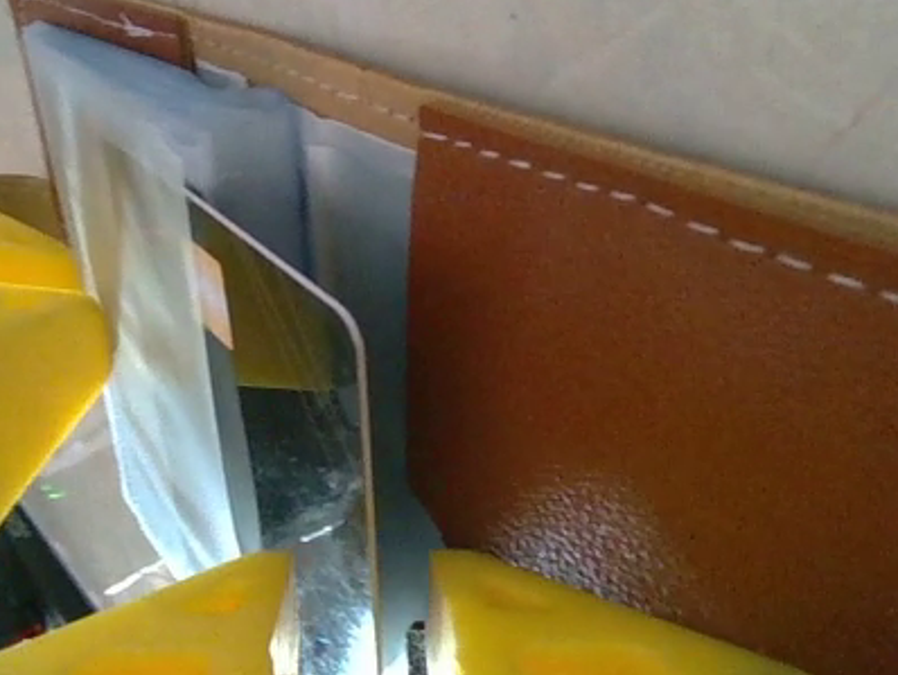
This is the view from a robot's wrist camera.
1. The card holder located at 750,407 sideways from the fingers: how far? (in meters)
Right by 0.026 m
